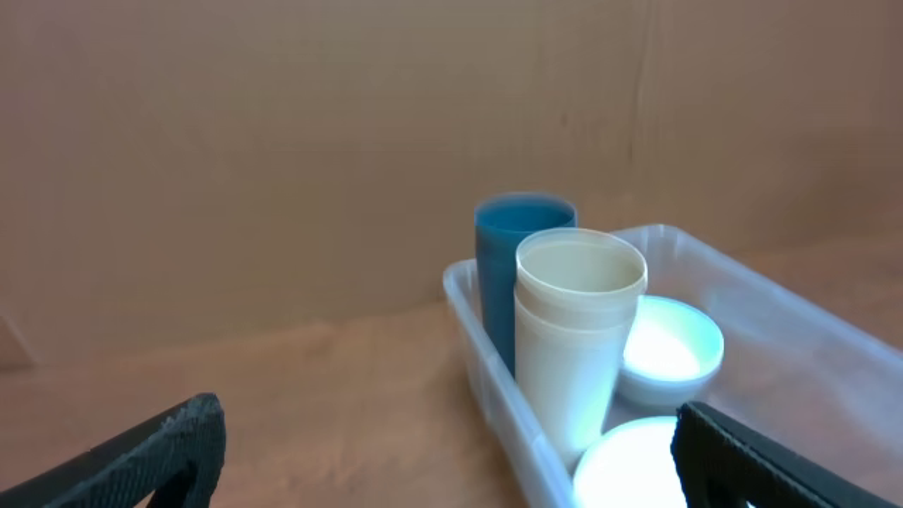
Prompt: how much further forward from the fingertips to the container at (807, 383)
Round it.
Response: 9 in.

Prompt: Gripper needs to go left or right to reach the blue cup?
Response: Right.

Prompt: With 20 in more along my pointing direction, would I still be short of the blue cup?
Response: No.

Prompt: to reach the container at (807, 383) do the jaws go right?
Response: Yes.

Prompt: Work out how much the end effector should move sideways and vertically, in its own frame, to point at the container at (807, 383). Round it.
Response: 12 in right and 8 in down.

